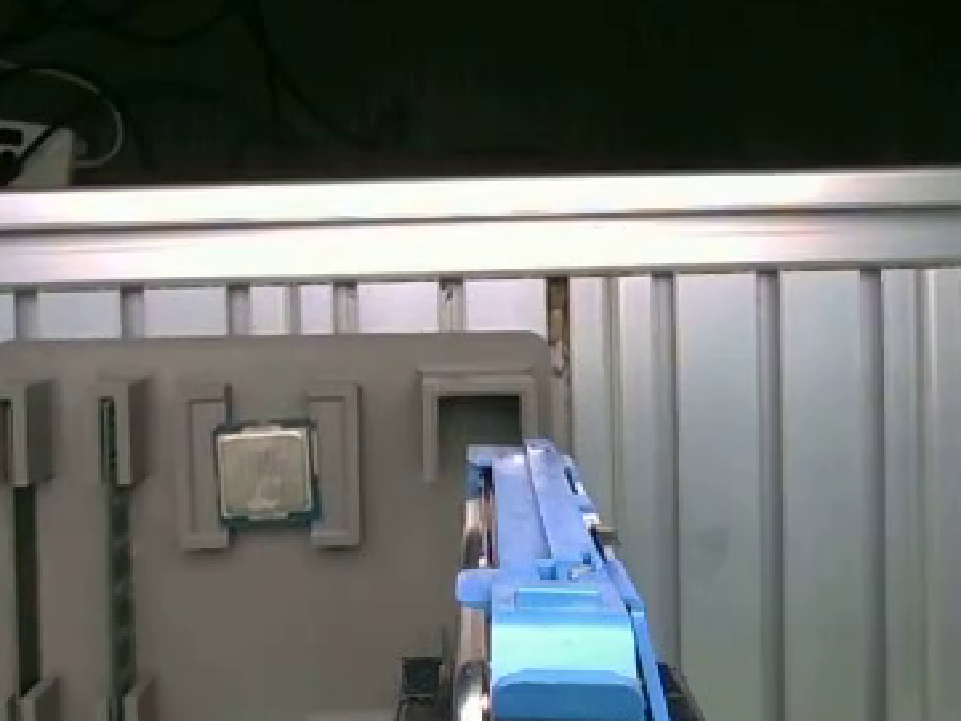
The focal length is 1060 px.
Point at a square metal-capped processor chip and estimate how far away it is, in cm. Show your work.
Location: (267, 461)
Edges: (264, 423), (270, 524)
Size in the image = √((270 − 264)² + (524 − 423)²) = 101 px
Real size ≈ 3.6 cm
Depth = focal length × real size / size in the image = 1060 × 3.6 / 101 = 37.8 cm
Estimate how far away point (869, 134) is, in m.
1.247
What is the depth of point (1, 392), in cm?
36.3
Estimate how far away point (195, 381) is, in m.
0.381
